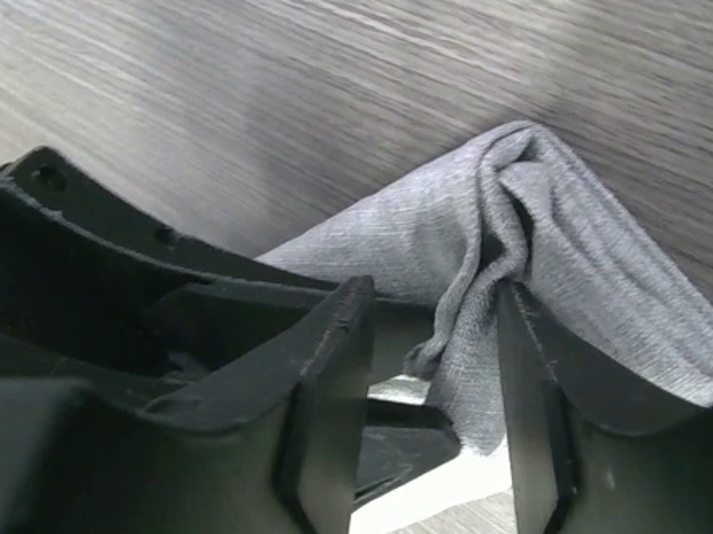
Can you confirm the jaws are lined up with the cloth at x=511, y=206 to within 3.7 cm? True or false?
true
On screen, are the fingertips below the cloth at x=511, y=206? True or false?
true
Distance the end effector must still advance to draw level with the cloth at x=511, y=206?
~1.6 cm
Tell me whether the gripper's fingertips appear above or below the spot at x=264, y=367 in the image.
above
